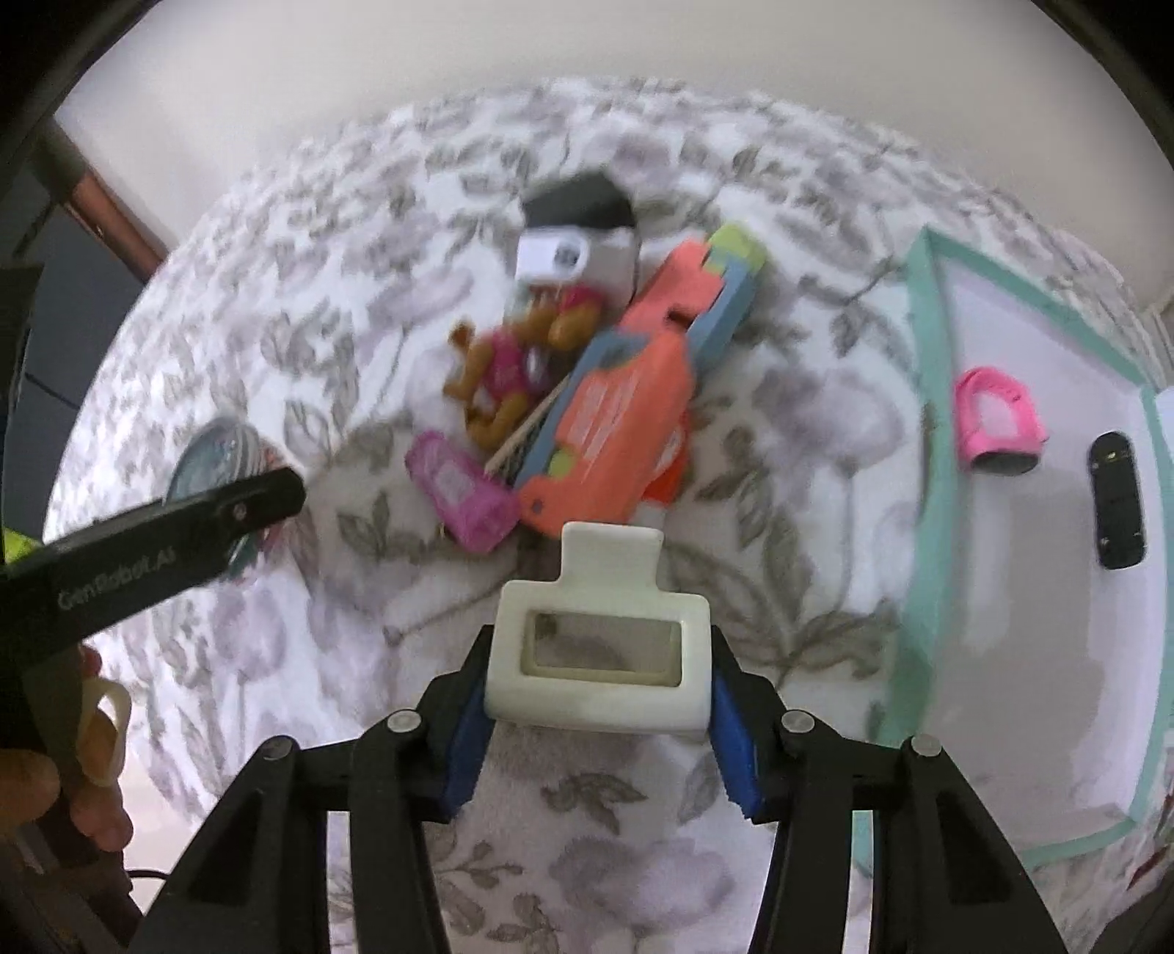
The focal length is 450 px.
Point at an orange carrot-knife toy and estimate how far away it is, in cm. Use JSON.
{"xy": [624, 418], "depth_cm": 12.9}
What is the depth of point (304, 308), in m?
0.229
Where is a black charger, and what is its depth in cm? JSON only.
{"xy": [579, 201], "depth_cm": 18.2}
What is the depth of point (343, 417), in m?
0.195
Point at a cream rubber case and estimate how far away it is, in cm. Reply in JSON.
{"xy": [599, 652], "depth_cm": 15.0}
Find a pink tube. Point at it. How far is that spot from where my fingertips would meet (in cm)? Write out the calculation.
Where the fingertips would meet: pixel (598, 642), depth ≈ 12.9 cm
Pink tube: pixel (461, 492), depth ≈ 12.9 cm
Ahead = object depth − fingertip depth = 12.9 − 12.9 = 0.0 cm
Right of the fingertips ≈ -4.0 cm
Down from the fingertips ≈ -4.4 cm
Total distance = √(ahead² + right² + down²) = √(0.0² + (-4.0)² + (-4.4)²) = 5.9 cm
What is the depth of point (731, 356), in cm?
17.7
